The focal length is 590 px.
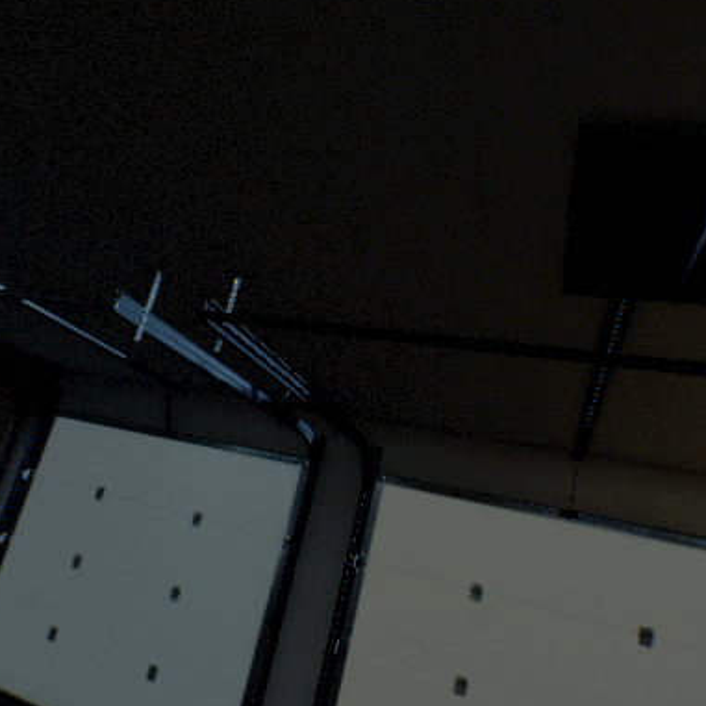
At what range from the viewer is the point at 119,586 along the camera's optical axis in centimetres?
415

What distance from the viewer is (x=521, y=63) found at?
1036mm

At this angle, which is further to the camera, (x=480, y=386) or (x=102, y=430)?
(x=102, y=430)

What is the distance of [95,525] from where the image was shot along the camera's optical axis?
4382 mm

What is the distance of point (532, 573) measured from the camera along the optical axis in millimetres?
3467

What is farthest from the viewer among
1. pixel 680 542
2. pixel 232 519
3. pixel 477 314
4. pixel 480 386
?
pixel 232 519

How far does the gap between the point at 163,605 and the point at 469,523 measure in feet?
7.15

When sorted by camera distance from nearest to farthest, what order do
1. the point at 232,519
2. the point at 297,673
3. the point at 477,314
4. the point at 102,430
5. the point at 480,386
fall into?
the point at 477,314
the point at 480,386
the point at 297,673
the point at 232,519
the point at 102,430

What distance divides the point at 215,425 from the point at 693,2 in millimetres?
4010

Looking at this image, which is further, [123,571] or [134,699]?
[123,571]

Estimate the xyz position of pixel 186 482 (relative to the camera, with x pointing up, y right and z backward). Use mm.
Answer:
(-971, -1243, -4300)

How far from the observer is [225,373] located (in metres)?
2.80

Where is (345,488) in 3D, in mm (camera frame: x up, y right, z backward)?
(-926, -60, -3979)

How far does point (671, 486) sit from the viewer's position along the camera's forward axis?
3464 millimetres

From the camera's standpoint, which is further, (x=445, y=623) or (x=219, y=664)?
(x=219, y=664)

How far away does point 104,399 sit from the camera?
15.8 feet

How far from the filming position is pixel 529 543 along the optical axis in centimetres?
353

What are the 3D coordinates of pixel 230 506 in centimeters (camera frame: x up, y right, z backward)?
(-110, -88, -413)

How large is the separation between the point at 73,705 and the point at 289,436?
237 centimetres

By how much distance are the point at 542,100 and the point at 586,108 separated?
0.26 feet

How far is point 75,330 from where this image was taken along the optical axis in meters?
3.46

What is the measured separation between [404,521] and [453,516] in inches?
12.1

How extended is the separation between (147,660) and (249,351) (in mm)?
2832
